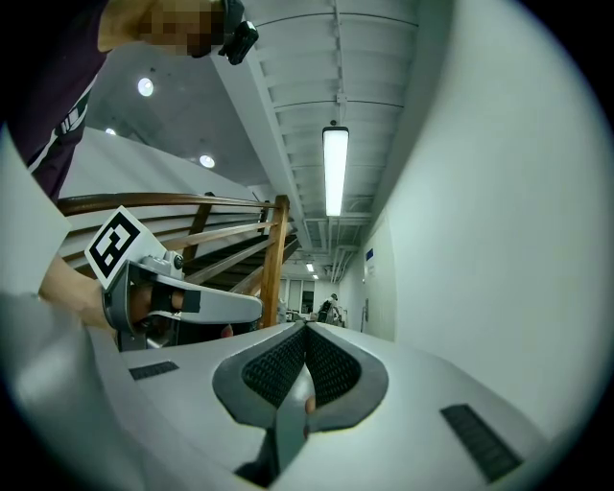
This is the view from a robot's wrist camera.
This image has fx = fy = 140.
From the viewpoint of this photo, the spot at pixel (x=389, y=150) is 132cm away.
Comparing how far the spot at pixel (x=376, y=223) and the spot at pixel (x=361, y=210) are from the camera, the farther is the spot at pixel (x=361, y=210).
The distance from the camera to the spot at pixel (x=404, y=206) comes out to 115cm.
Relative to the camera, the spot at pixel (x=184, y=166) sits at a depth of 166cm.
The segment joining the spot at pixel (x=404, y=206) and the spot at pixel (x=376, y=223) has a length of 80cm.
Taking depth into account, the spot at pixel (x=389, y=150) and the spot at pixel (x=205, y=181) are 286cm apart.
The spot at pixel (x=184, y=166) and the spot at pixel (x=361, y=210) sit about 304cm from each other.
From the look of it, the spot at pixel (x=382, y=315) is 150cm from the camera.
